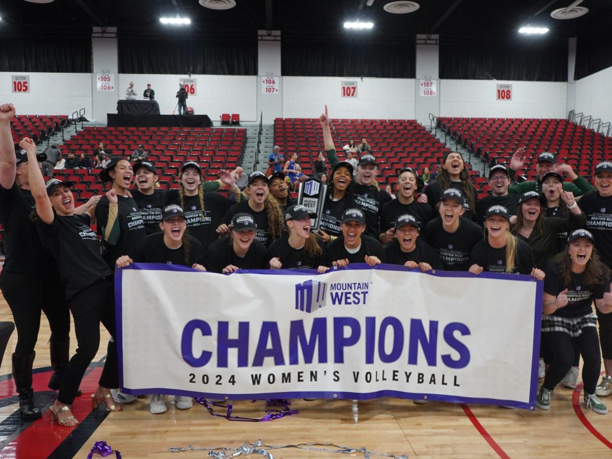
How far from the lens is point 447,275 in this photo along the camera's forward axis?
399cm

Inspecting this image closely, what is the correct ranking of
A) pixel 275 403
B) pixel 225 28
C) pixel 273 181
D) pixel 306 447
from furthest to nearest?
pixel 225 28 → pixel 273 181 → pixel 275 403 → pixel 306 447

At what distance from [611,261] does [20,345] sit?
4.97 m

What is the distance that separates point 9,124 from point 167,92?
2141 centimetres

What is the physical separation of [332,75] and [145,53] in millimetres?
8994

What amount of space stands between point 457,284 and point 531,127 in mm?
20986

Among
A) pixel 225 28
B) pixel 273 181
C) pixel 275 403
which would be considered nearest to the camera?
pixel 275 403

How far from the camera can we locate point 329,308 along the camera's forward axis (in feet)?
13.1

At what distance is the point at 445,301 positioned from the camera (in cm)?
399

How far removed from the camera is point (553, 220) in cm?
455

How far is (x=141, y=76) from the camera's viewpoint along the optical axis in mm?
23439

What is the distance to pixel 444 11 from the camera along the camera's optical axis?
21.4m

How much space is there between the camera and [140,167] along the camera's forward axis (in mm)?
4768

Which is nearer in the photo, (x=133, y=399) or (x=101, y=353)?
(x=133, y=399)

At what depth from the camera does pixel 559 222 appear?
4.53 meters

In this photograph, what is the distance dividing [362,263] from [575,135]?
21.2 metres

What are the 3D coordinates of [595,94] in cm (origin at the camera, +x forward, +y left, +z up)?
(2314, -1379, 640)

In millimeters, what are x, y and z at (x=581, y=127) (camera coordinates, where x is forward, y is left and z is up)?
(22580, -12813, 4728)

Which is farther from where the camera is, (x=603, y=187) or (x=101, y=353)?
(x=101, y=353)

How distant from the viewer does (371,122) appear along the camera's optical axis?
2299 cm

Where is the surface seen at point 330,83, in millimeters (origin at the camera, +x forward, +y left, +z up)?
(23953, -1180, 7132)

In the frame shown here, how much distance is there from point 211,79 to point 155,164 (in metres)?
9.13

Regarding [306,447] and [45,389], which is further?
[45,389]
